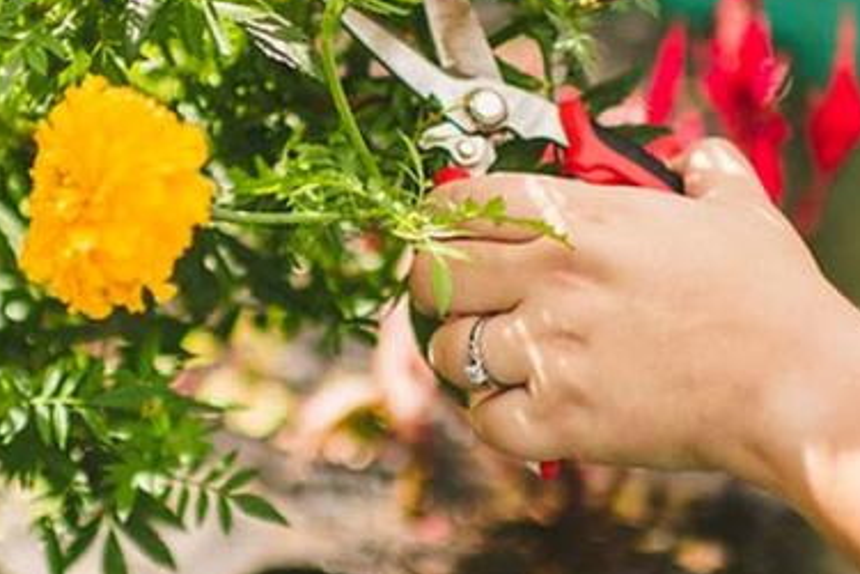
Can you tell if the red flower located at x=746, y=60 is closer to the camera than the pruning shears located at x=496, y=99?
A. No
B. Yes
A
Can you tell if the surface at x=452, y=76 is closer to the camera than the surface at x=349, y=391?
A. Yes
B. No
A
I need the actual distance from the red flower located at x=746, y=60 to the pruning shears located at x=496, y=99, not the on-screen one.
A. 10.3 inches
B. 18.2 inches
A
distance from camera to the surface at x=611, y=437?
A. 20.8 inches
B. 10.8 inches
A
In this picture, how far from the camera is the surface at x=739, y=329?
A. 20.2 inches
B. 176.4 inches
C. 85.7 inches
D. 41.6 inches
A
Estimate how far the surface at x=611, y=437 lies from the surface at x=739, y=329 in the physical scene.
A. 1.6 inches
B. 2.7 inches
A
